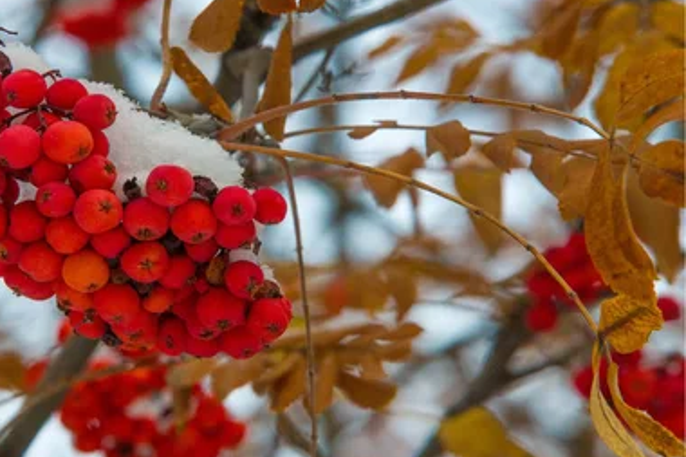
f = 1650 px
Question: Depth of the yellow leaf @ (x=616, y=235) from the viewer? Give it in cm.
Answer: 35.8

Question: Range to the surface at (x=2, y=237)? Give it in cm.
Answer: 35.9

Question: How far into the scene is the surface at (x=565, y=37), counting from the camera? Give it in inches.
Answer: 18.3

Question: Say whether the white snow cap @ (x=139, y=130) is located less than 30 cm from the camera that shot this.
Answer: No

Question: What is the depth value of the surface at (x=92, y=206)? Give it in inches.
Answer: 13.7

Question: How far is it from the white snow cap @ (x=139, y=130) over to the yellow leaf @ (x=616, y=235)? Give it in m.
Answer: 0.108

